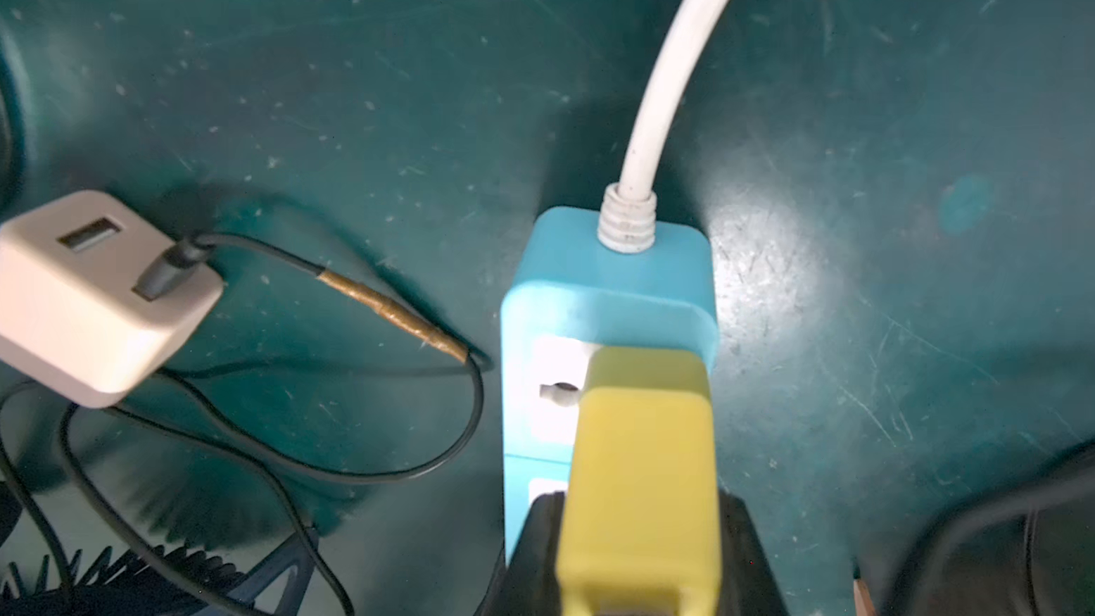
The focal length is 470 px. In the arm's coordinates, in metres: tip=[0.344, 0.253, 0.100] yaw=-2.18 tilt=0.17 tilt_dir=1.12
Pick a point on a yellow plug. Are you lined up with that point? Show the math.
Yellow plug: at (638, 487)
Going straight down, the gripper lands at: (619, 531)
Offset right in the image ≈ 0.005 m
Offset up in the image ≈ 0.018 m
Image right, in the arm's axes = (cos(yaw), sin(yaw)) = (cos(-2.18), sin(-2.18)) = (-0.572, -0.820)
Image up, in the arm's axes = (-sin(yaw), cos(yaw)) = (0.820, -0.572)
Move = offset right × image right + offset up × image up = 0.005 × (-0.572, -0.820) + 0.018 × (0.820, -0.572) = (0.012, -0.014) m
New position = tip + move = (0.344, 0.253) + (0.012, -0.014) = (0.356, 0.239) m
Length of the move = √(0.012² + (-0.014)²) = 0.018 m
Lined up (within 0.02 m)? 0.018 < 0.02, so yes
